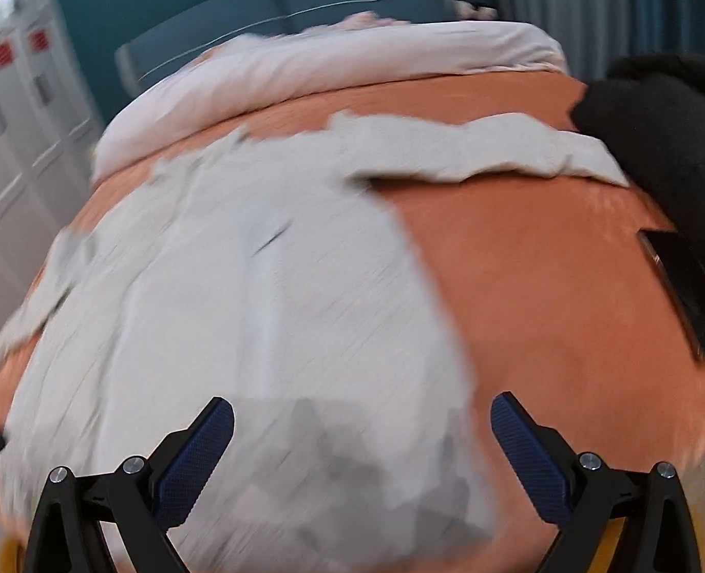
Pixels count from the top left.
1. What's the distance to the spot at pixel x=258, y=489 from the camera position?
~0.126 m
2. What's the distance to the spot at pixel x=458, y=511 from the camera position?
~0.106 m
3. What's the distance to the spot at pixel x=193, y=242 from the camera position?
~0.292 m
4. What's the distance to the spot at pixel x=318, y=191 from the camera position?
~0.318 m
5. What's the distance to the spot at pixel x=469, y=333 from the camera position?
~0.206 m
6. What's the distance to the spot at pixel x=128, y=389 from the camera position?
~0.178 m
